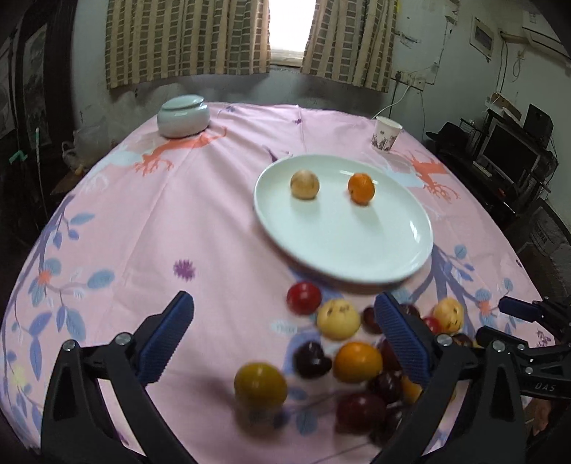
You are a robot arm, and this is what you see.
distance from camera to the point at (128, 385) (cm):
4
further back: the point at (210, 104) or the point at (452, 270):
point at (210, 104)
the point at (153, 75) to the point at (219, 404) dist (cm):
133
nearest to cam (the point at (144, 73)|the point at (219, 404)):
point at (219, 404)
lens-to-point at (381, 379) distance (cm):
14
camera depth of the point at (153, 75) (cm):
80
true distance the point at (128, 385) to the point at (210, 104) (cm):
80
